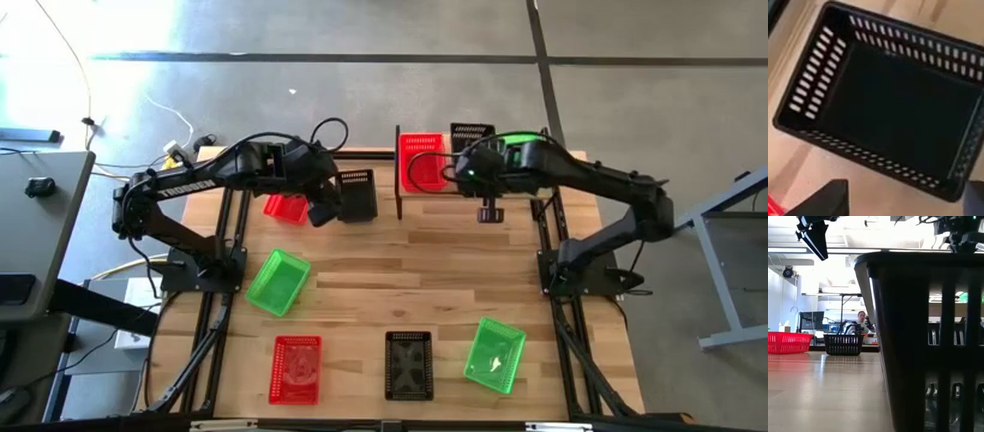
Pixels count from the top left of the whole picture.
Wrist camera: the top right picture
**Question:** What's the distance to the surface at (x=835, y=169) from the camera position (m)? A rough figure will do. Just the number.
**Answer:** 0.38

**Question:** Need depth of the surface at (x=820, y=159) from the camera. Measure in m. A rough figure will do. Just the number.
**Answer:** 0.39

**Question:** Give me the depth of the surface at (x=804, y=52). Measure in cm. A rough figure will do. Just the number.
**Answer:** 35

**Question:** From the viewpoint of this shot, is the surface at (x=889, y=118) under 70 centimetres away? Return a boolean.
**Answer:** true

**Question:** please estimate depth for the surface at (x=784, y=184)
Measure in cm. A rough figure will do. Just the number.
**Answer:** 39

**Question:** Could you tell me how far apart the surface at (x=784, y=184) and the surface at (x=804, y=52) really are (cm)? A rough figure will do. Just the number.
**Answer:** 12

